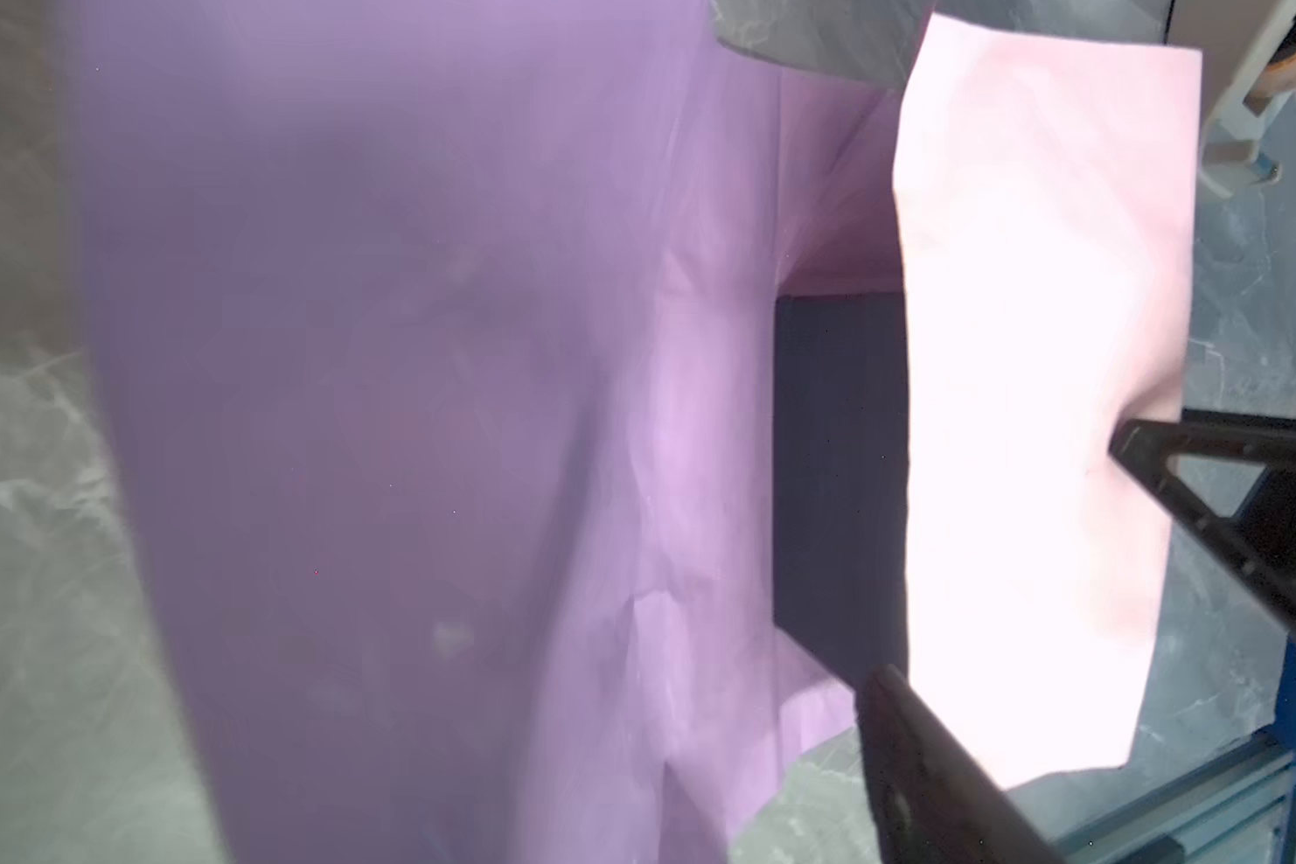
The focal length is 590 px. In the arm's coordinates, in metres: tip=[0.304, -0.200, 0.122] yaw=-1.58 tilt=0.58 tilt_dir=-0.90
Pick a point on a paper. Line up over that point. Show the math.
Paper: pixel (1050, 130)
Going straight down, the gripper lands at: (516, 501)
Error right in the picture ≈ 0.145 m
Error up in the picture ≈ 0.108 m
Picture right, in the arm's axes = (cos(yaw), sin(yaw)) = (cos(-1.58), sin(-1.58)) = (-0.009, -1.000)
Picture up, in the arm's axes = (-sin(yaw), cos(yaw)) = (1.000, -0.009)
Move = error right * picture right + error up * picture up = 0.145 * (-0.009, -1.000) + 0.108 * (1.000, -0.009) = (0.107, -0.146) m
Goal = tip + move = (0.304, -0.200) + (0.107, -0.146) = (0.411, -0.346) m
Distance to move = sqrt(0.107^2 + (-0.146)^2) = 0.181 m
Lined up before moving (within 0.02 m)? 0.181 >= 0.02, so no
